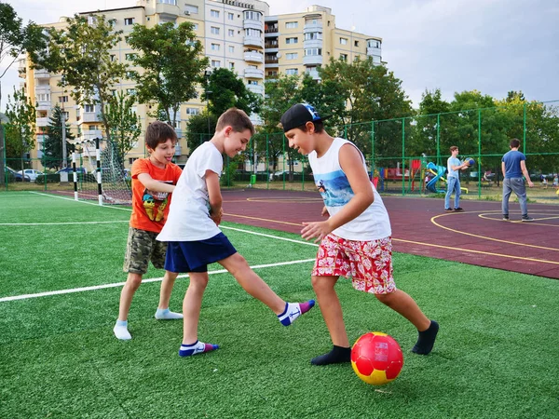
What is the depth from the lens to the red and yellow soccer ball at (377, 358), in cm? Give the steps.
Opposite edges: (377, 332), (377, 385)
Real size across the line of sight ≈ 29.9 cm
Size in pixels = 385 − 332 = 53 px
Focal length ≈ 510 px
Depth = focal length × real size ÷ size in pixels = 510 × 29.9 ÷ 53 = 287.7 cm
